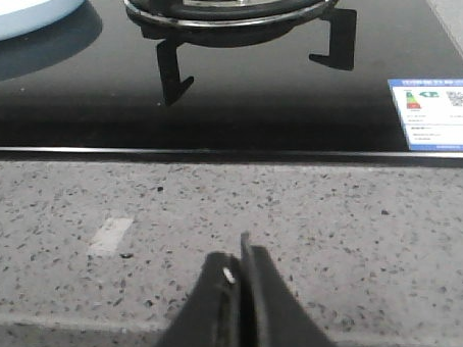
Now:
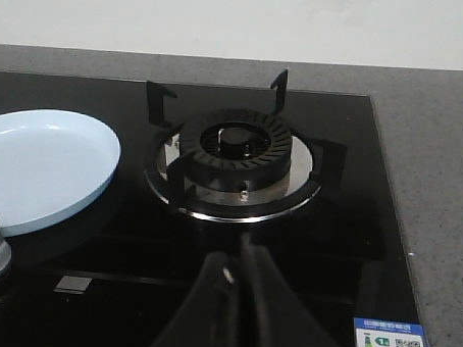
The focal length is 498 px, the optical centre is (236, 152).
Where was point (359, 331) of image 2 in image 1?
[397, 88]
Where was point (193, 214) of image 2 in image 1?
[181, 22]
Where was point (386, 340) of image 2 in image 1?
[433, 93]
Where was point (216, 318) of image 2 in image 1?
on the gripper
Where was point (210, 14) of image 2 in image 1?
out of view
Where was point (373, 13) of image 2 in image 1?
out of view
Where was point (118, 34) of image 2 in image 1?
out of view
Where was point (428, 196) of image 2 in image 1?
out of view
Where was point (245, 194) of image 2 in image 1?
out of view
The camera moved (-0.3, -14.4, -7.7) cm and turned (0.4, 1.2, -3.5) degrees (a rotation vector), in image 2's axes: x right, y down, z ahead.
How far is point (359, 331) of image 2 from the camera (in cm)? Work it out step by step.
Same point in image 1: (397, 88)
Lens distortion: small
With the camera's turn undone = (397, 88) rotated by (-0.4, -1.2, 3.5) degrees = (389, 101)
Disparity in y = 101 - 331 = -230 px
Pixels from centre = 101 - 152 = -51 px
Depth = (focal length × move down - pixels from centre × move ahead) / disparity = (498 × (-14.4) - (-51) × (-7.7)) / (-230) = (-7171.2 - 392.7) / (-230) = -7563.9 / (-230) = 32.9 cm
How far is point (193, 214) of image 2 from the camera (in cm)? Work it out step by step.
Same point in image 1: (181, 22)
Lens distortion: small
With the camera's turn undone = (181, 22) rotated by (-0.4, -1.2, 3.5) degrees = (178, 22)
Disparity in y = 22 - 214 = -192 px
Pixels from centre = 22 - 152 = -130 px
Depth = (focal length × move down - pixels from centre × move ahead) / disparity = (498 × (-14.4) - (-130) × (-7.7)) / (-192) = (-7171.2 - 1001) / (-192) = -8172.2 / (-192) = 42.6 cm
